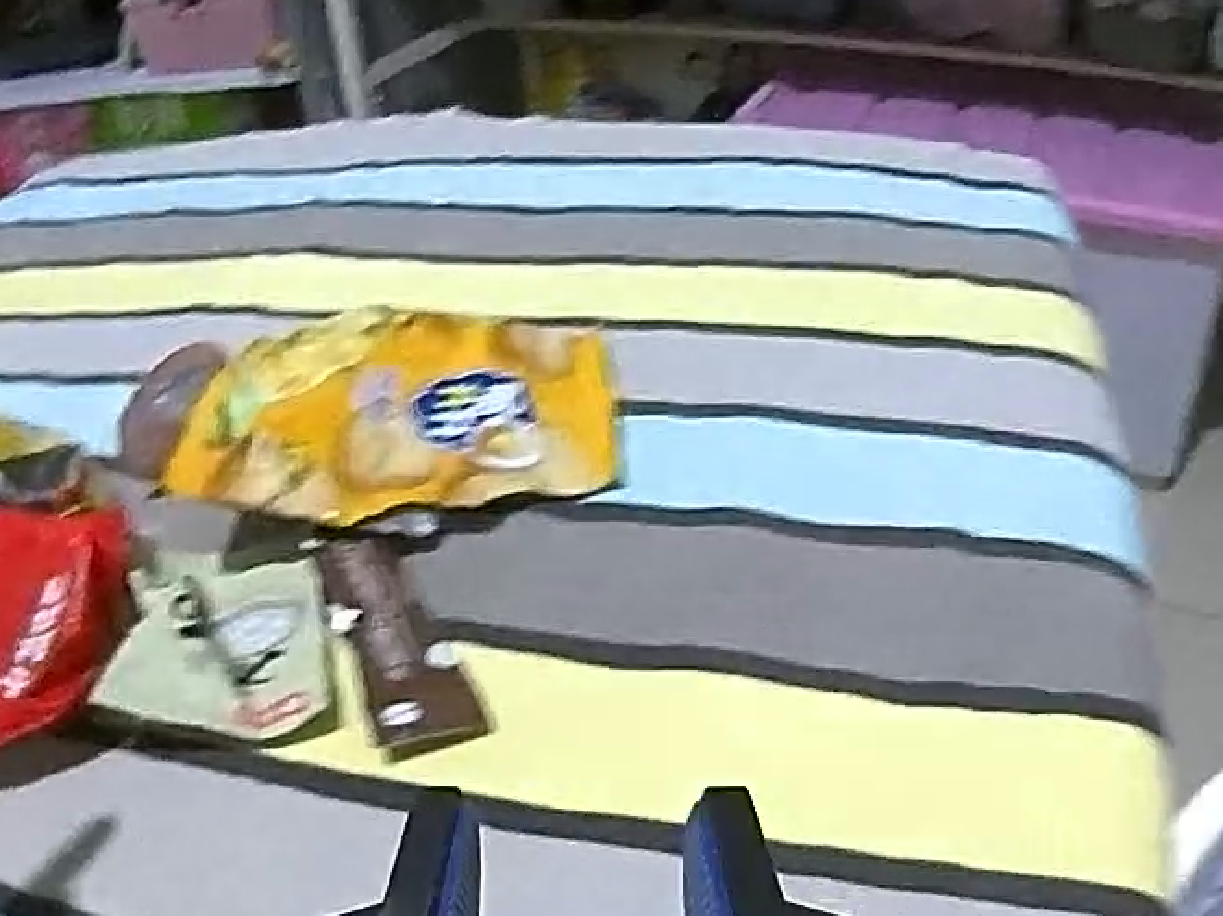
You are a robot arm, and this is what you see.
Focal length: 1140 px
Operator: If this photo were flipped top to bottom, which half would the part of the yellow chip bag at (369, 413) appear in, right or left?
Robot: left
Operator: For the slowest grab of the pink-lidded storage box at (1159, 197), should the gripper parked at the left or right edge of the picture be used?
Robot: left
